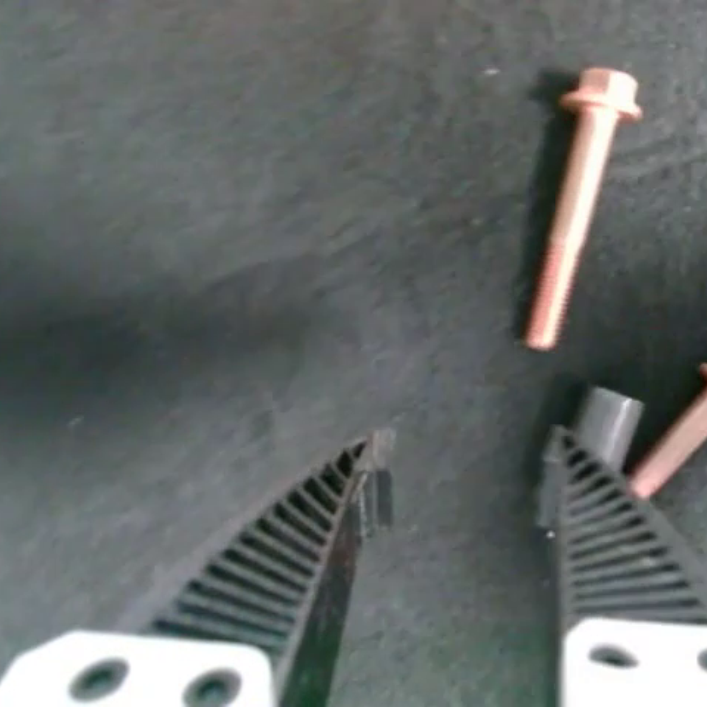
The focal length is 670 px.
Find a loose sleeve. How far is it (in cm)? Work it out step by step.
Location: (609, 420)
Endpoints: (576, 416), (633, 437)
Size in the image = √((633 - 576)² + (437 - 416)²) = 61 px
Actual size ≈ 1.6 cm
Depth = focal length · actual size / size in the image = 670 · 1.6 / 61 = 17.6 cm
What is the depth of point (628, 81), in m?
0.163
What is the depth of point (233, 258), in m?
0.174
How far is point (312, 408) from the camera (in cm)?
18.0
